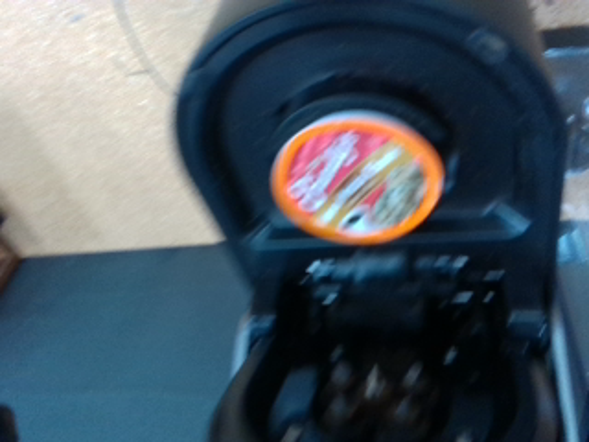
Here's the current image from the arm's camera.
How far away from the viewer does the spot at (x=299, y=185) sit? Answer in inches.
Maybe 6.9 inches.
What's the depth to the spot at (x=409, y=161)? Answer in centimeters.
It's about 16.3 centimeters away.
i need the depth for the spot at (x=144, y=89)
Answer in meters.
Looks like 0.508 meters.
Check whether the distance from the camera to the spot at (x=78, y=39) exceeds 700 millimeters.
no
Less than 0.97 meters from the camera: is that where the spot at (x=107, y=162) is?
yes
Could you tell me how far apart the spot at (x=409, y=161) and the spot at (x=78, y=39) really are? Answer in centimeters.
That's roughly 41.0 centimeters.
